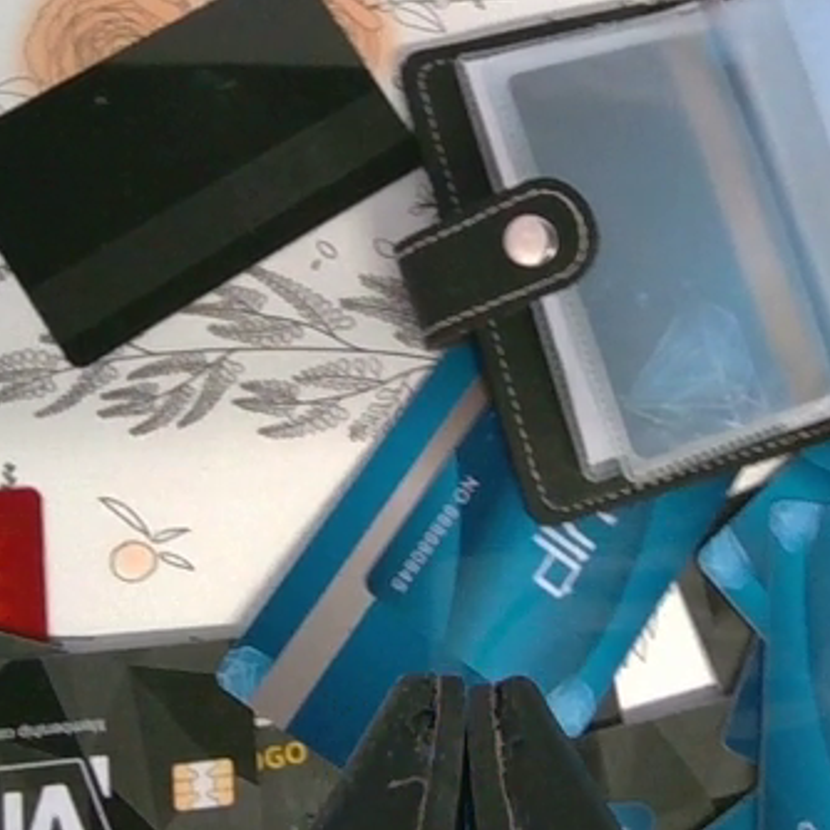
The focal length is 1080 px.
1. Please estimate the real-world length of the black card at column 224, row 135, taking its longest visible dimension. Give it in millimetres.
84 millimetres
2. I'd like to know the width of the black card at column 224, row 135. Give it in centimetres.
5.2 centimetres
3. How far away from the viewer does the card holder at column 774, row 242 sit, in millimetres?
231 millimetres
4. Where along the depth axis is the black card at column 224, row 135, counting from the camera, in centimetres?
22.6 centimetres
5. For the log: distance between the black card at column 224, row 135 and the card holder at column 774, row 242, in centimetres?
11.9 centimetres
